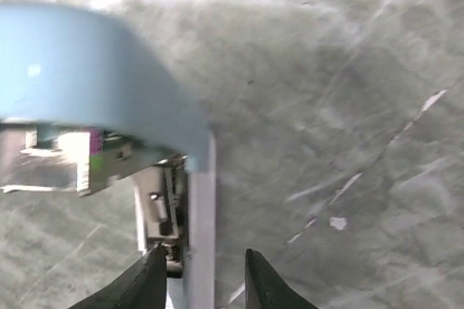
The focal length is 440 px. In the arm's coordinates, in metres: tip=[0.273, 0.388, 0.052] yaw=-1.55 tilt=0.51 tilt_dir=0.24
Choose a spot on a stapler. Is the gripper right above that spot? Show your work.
Stapler: pixel (88, 112)
Spot straight below the gripper: (216, 223)
Offset right in the image ≈ -0.001 m
Offset up in the image ≈ 0.062 m
Image right, in the arm's axes = (cos(yaw), sin(yaw)) = (cos(-1.55), sin(-1.55)) = (0.021, -1.000)
Image up, in the arm's axes = (-sin(yaw), cos(yaw)) = (1.000, 0.021)
Move = offset right · image right + offset up · image up = -0.001 · (0.021, -1.000) + 0.062 · (1.000, 0.021) = (0.062, 0.002) m
New position = tip + move = (0.273, 0.388) + (0.062, 0.002) = (0.335, 0.390) m
Length of the move = √(0.062² + 0.002²) = 0.062 m
Lined up (within 0.02 m)? 0.062 ≥ 0.02, so no
